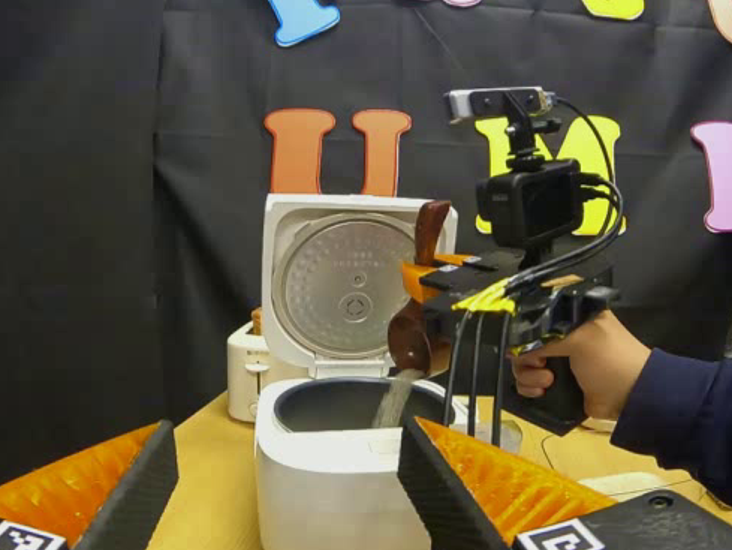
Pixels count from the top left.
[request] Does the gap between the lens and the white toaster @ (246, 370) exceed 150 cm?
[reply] No
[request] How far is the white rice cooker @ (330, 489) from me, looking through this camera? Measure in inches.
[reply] Roughly 12.3 in
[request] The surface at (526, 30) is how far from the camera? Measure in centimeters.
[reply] Roughly 89.8 cm
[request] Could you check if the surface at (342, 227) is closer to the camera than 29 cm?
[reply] No
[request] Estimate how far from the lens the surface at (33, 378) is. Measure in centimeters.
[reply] Roughly 71.8 cm
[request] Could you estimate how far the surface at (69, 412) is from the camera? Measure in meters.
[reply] Roughly 0.790 m
